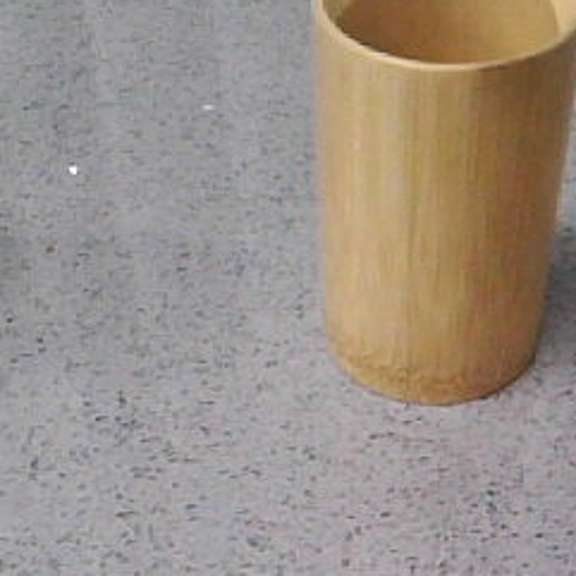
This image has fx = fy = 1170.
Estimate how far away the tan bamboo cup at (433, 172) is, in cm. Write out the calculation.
Physical size ~ 7.3 cm
Edge pixels: (321, 172), (560, 172)
Apparent size = 560 - 321 = 239 px
Depth = focal length * physical size / apparent size = 1170 * 7.3 / 239 = 35.7 cm
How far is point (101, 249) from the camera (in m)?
0.459
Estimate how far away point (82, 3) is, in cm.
60.0
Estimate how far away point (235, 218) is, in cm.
47.7
